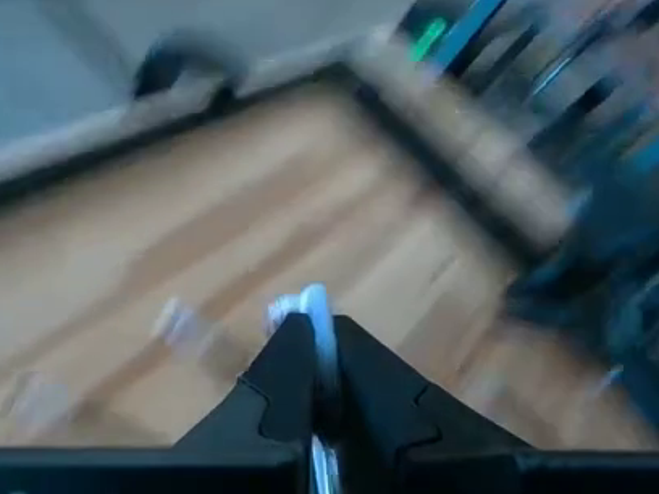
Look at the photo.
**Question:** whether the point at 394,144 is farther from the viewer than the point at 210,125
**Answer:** yes

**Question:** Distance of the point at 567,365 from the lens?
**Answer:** about 479 mm

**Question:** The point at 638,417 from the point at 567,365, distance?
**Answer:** about 79 mm

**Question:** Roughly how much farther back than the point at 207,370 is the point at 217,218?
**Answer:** about 66 mm

